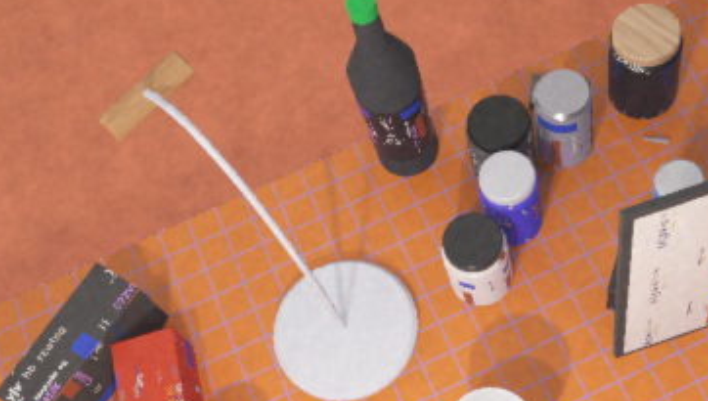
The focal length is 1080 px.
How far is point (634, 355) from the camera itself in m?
1.151

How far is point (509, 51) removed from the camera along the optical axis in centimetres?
215.1

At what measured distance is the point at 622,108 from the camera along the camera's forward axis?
1.263 meters

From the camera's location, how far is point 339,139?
2.141 meters

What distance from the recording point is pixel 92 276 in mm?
1222

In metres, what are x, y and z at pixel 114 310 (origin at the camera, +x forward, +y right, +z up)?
(1.198, -0.258, -0.119)

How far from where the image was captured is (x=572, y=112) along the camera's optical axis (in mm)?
1158

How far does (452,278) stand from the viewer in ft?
3.834

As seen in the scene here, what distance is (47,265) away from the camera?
7.049 ft

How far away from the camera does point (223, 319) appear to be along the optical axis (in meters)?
1.270
